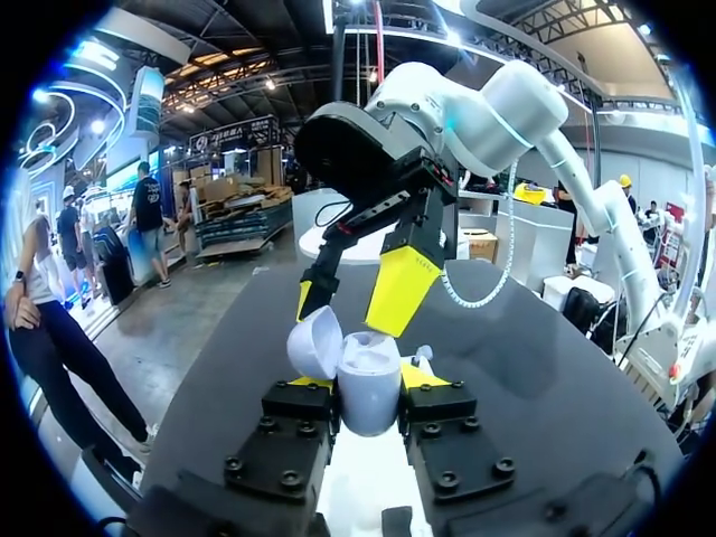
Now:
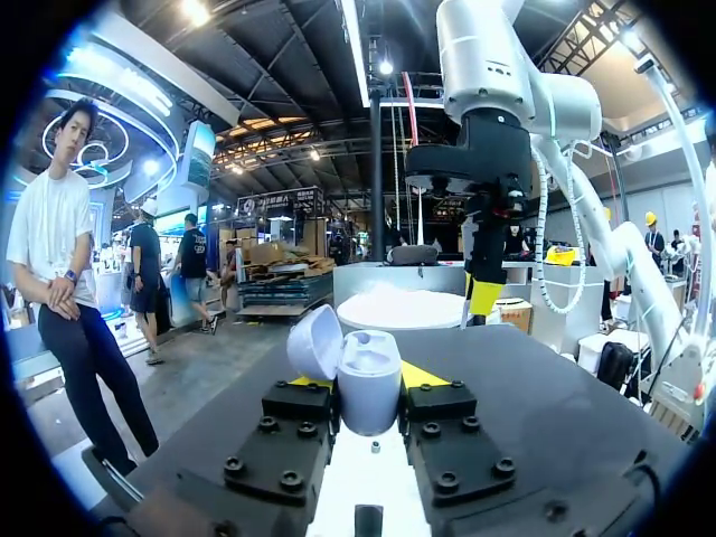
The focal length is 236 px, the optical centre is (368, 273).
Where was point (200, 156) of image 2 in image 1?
[149, 101]
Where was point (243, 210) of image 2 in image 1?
[195, 149]
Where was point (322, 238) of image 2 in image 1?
[278, 167]
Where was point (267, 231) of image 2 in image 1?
[222, 165]
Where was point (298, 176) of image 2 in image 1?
[252, 106]
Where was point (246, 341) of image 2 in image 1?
[209, 284]
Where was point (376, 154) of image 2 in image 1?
[337, 81]
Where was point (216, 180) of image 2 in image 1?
[167, 123]
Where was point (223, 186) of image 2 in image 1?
[174, 127]
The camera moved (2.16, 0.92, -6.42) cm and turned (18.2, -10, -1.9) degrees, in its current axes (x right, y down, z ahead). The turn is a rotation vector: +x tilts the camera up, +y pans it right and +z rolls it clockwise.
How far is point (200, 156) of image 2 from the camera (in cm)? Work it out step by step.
In image 1: (149, 101)
Lens distortion: too large to triangulate
Estimated depth: about 236.0 cm
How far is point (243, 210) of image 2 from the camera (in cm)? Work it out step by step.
In image 1: (195, 149)
Lens distortion: too large to triangulate
Estimated depth: about 496.3 cm
